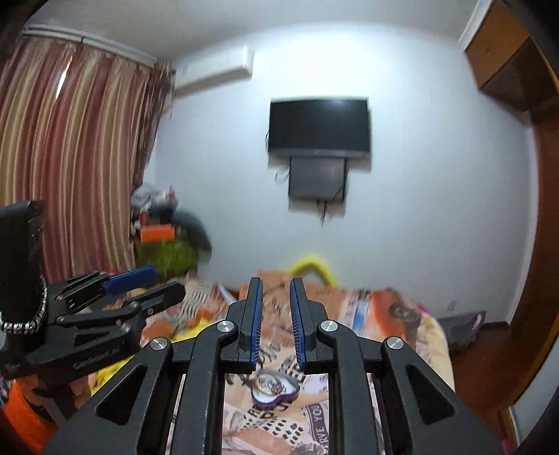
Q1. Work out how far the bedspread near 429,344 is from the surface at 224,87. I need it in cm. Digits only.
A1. 226

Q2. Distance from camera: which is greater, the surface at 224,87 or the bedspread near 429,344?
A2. surface at 224,87

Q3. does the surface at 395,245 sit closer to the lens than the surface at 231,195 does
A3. Yes

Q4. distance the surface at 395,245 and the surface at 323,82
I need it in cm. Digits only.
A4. 133

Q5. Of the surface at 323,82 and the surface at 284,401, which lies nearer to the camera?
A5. surface at 284,401

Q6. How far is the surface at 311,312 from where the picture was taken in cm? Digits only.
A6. 9

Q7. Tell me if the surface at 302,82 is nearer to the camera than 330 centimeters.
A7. Yes

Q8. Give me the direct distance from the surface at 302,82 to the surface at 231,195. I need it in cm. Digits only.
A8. 111

